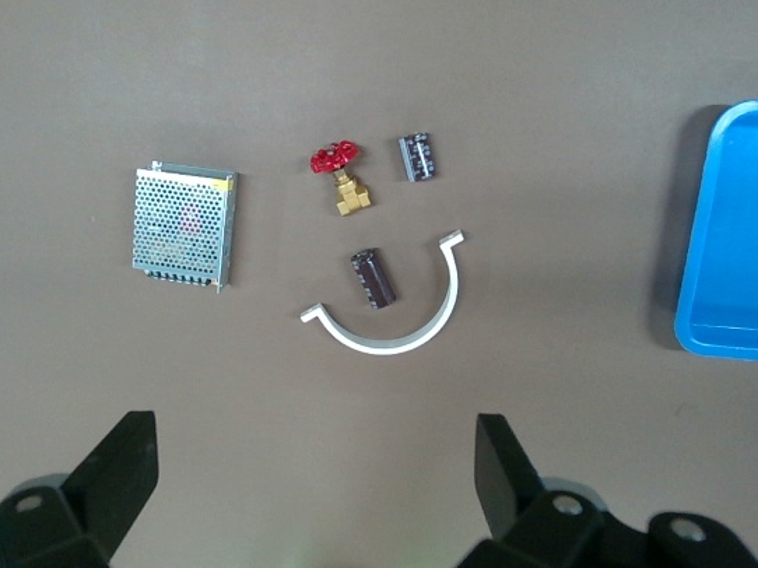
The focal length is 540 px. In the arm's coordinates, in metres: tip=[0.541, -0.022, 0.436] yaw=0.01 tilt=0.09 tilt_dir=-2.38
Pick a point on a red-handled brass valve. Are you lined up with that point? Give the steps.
Red-handled brass valve: at (353, 196)
Spot straight below the gripper: (368, 233)
Error right in the picture ≈ -0.015 m
Error up in the picture ≈ 0.042 m
Picture right, in the arm's axes = (cos(yaw), sin(yaw)) = (cos(0.01), sin(0.01)) = (1.000, 0.010)
Picture up, in the arm's axes = (-sin(yaw), cos(yaw)) = (-0.010, 1.000)
Move = error right × picture right + error up × picture up = -0.015 × (1.000, 0.010) + 0.042 × (-0.010, 1.000) = (-0.015, 0.042) m
Target = tip + move = (0.541, -0.022) + (-0.015, 0.042) = (0.526, 0.020) m
Distance to move = √((-0.015)² + 0.042²) = 0.045 m
Lined up (within 0.02 m)? 0.045 ≥ 0.02, so no
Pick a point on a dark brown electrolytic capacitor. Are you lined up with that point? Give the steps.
Dark brown electrolytic capacitor: at (365, 260)
Spot straight below the gripper: (368, 233)
Error right in the picture ≈ -0.002 m
Error up in the picture ≈ -0.028 m
Picture right, in the arm's axes = (cos(yaw), sin(yaw)) = (cos(0.01), sin(0.01)) = (1.000, 0.010)
Picture up, in the arm's axes = (-sin(yaw), cos(yaw)) = (-0.010, 1.000)
Move = error right × picture right + error up × picture up = -0.002 × (1.000, 0.010) + (-0.028) × (-0.010, 1.000) = (-0.002, -0.028) m
Target = tip + move = (0.541, -0.022) + (-0.002, -0.028) = (0.539, -0.050) m
Distance to move = √((-0.002)² + (-0.028)²) = 0.028 m
Lined up (within 0.02 m)? 0.028 ≥ 0.02, so no
